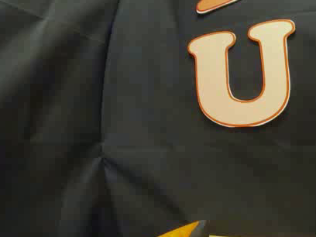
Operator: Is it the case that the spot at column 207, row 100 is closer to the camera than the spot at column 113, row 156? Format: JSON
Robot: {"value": true}
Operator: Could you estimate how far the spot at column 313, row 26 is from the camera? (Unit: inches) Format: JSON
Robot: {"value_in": 20.6}
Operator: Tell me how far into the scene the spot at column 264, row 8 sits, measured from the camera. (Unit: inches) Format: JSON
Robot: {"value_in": 24.0}
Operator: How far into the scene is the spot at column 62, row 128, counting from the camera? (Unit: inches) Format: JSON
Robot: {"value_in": 28.0}
